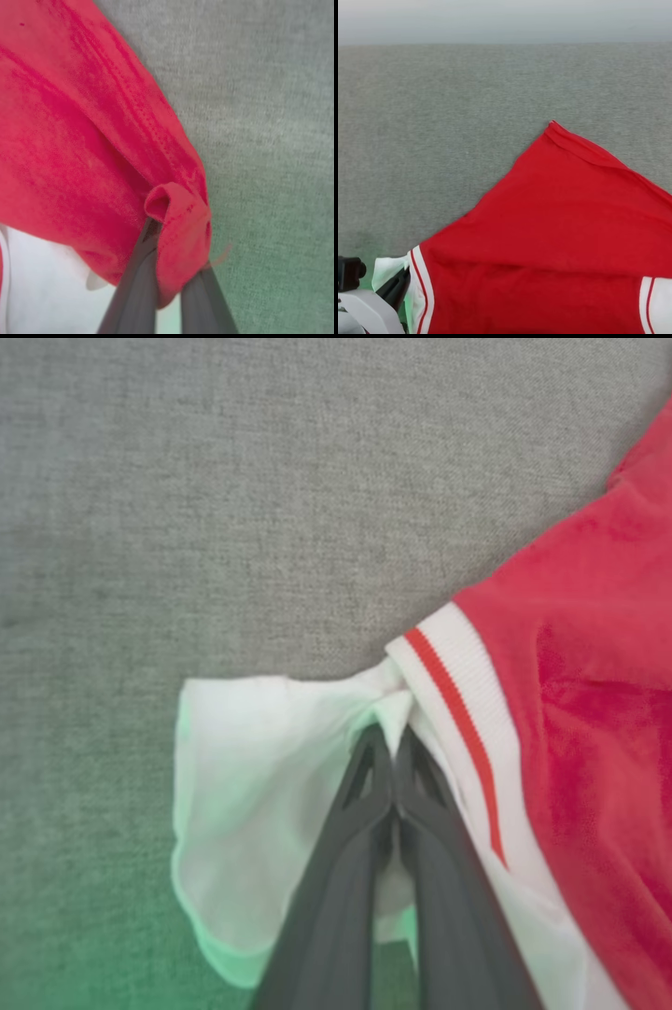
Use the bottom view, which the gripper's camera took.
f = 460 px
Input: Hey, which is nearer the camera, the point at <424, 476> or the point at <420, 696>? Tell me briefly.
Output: The point at <420, 696>, I think.
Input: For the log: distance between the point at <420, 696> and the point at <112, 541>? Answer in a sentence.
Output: They're about 80 mm apart.
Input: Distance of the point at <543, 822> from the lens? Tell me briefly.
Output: About 110 mm from the camera.
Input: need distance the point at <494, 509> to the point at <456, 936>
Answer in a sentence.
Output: It's about 115 mm.
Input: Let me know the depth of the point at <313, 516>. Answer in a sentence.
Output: It's 121 mm away.
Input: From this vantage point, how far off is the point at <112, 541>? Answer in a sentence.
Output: The point at <112, 541> sits about 113 mm away.
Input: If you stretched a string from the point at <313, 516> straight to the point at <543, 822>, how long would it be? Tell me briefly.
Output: Close to 98 mm.
